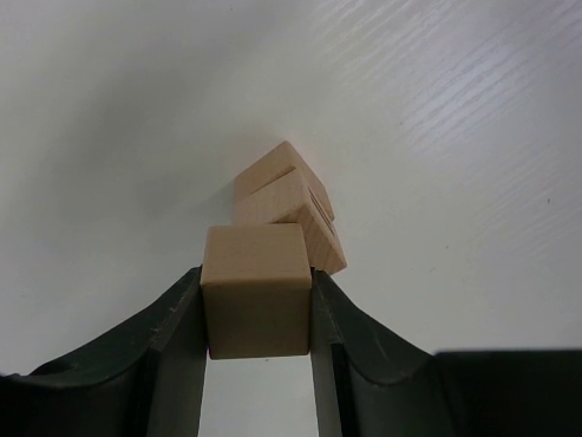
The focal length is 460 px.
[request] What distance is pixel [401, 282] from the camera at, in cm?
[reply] 23.8 cm, roughly.
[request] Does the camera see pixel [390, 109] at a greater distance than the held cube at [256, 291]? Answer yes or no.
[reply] yes
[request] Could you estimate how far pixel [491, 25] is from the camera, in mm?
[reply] Maybe 181 mm.
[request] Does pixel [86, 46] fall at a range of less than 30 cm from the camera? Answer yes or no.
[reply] yes
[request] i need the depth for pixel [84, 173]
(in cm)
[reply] Depth: 19.7 cm.
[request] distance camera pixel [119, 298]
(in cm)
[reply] I'd estimate 22.9 cm.
